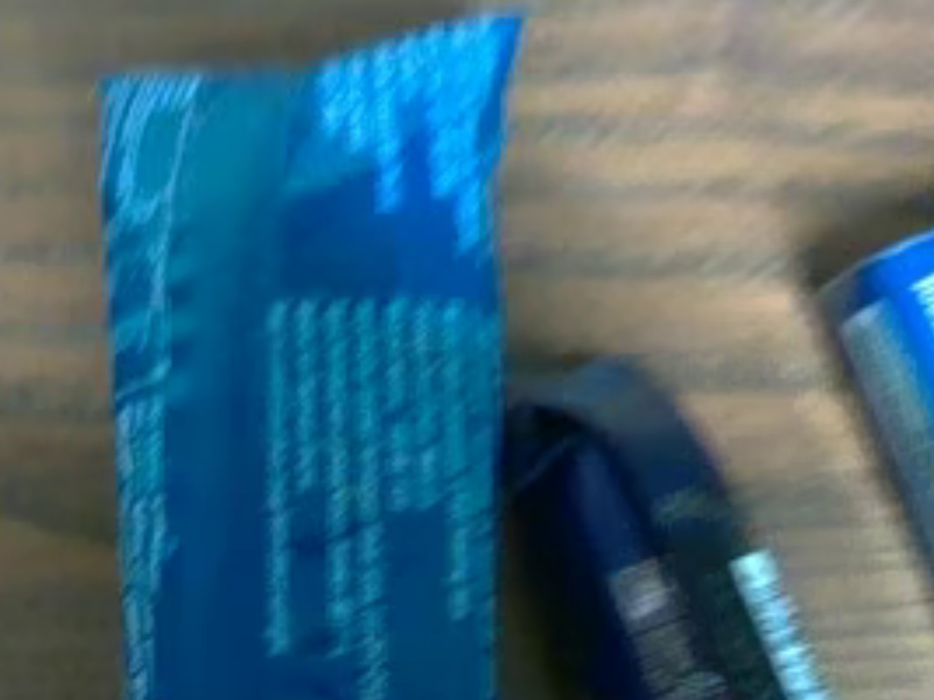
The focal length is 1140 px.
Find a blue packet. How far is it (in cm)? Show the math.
Location: (306, 292)
Edges: (124, 563), (491, 563)
Size in pixels = 491 - 124 = 367 px
Actual size ≈ 3.9 cm
Distance from the camera = focal length * actual size / size in pixels = 1140 * 3.9 / 367 = 12.1 cm
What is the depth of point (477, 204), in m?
0.130
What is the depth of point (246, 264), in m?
0.126
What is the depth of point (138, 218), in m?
0.134
